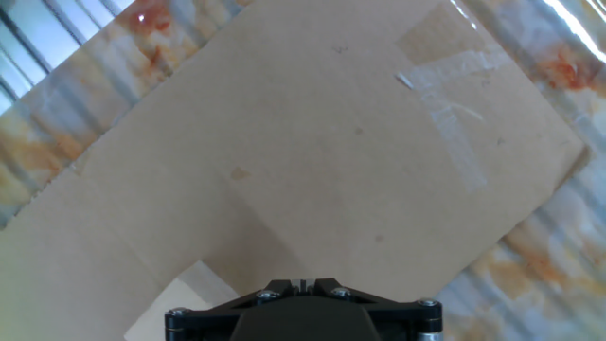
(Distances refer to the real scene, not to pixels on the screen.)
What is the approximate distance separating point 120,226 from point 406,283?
0.830 ft

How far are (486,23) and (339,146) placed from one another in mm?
164

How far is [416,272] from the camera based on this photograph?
367 millimetres

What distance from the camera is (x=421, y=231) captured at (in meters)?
0.366

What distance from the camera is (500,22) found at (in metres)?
0.368

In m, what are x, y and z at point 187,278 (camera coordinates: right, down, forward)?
(-0.089, 0.076, 0.320)

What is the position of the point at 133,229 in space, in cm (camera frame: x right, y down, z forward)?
(-15.2, 4.6, 37.5)

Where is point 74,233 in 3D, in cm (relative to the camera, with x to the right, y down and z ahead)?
(-20.4, 5.0, 37.7)

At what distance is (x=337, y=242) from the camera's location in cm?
36.8

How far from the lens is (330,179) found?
1.208 ft

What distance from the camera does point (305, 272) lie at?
1.213ft

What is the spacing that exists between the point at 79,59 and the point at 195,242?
0.637 feet

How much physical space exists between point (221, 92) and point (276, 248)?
144 mm

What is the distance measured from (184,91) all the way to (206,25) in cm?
6.2

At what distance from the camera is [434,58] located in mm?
365

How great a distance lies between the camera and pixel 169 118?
374mm

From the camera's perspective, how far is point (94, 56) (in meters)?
0.382

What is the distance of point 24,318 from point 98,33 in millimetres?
261
